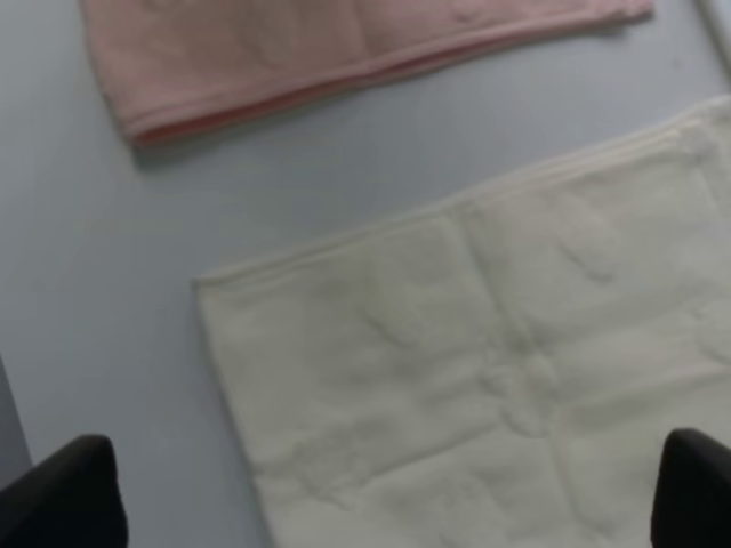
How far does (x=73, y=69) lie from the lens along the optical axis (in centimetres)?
31.0

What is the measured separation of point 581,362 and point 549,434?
3.4 cm

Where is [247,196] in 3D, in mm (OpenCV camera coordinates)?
(-53, -35, 308)

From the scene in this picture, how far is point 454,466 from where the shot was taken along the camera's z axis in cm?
30.1

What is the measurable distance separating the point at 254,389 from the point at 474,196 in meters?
0.13

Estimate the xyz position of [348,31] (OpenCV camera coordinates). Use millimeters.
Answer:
(-9, -111, 315)

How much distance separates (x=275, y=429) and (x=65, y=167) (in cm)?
14.7

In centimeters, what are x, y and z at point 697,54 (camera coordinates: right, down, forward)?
(15.1, -10.2, 32.3)

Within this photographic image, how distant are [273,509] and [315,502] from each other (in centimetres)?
1.8

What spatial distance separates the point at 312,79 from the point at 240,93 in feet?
0.11

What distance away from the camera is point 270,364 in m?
0.30

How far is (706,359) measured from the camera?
30.7cm

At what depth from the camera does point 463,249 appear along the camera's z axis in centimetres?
31.1

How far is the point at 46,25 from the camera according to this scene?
0.31 m

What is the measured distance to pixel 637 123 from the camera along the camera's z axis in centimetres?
31.9

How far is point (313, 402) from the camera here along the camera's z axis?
0.30 m

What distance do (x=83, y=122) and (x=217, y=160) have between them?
0.198 feet

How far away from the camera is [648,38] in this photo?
324 mm
